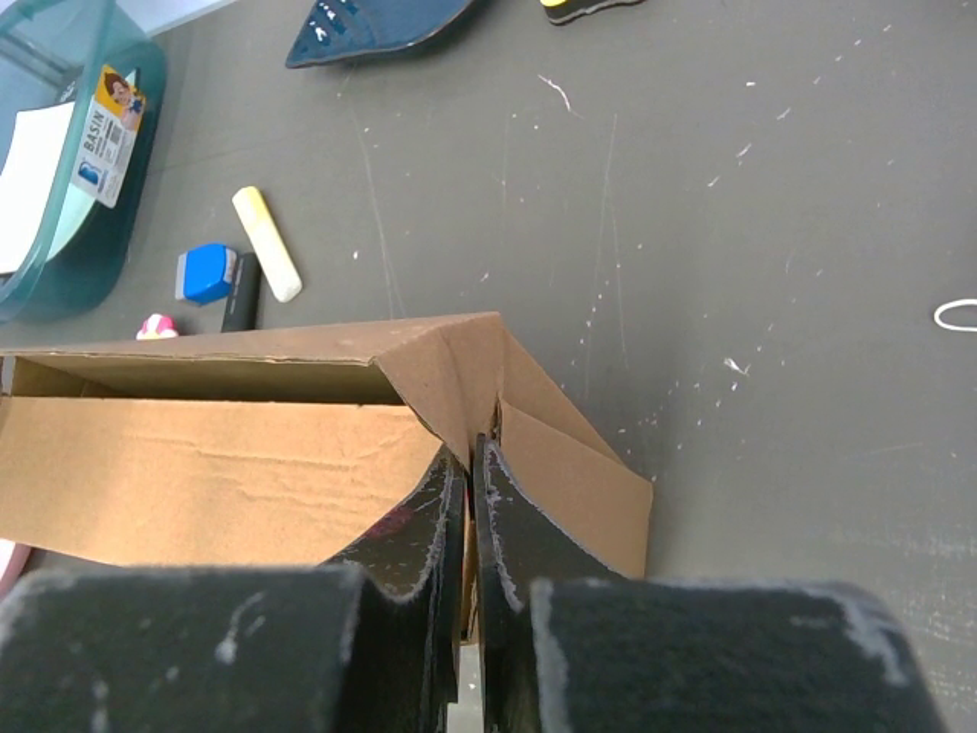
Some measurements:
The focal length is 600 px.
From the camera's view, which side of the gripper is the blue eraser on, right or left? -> Left
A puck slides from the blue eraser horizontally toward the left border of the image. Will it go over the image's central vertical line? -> No
